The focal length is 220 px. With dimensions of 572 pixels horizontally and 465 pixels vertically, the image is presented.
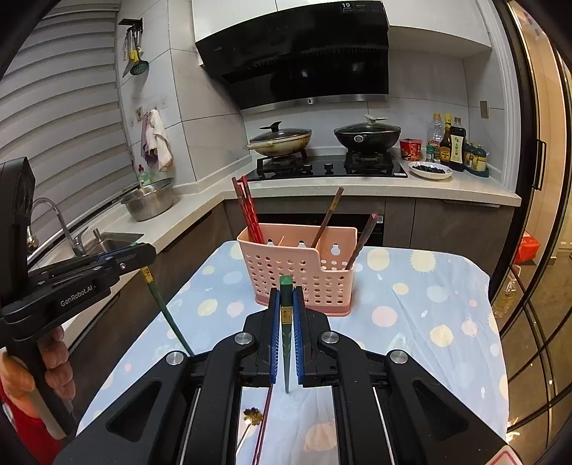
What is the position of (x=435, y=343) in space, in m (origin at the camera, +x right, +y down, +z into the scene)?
(0.242, 0.168, 0.273)

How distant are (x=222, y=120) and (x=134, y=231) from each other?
774mm

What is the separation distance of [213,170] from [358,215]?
75.6cm

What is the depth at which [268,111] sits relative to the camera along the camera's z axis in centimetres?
122.9

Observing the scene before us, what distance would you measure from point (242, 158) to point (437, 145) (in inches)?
46.07

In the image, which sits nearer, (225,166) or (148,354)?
(148,354)

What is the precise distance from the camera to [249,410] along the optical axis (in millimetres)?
232

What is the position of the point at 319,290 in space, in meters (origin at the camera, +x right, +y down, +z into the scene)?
(0.051, 0.081, 0.352)

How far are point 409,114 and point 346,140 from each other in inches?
20.88

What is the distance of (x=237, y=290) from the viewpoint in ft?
1.52

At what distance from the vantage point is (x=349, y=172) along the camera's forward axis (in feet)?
2.87

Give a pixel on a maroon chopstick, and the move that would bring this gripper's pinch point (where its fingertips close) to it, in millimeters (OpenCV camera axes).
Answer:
(264, 418), offset (-32, 204, 97)

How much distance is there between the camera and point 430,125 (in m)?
0.97

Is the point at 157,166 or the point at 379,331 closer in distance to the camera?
the point at 379,331

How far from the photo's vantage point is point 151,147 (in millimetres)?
849

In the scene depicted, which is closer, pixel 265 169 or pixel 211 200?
pixel 211 200

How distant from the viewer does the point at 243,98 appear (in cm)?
111.6

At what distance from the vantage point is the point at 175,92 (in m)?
0.74

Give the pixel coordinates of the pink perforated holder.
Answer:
(296,272)
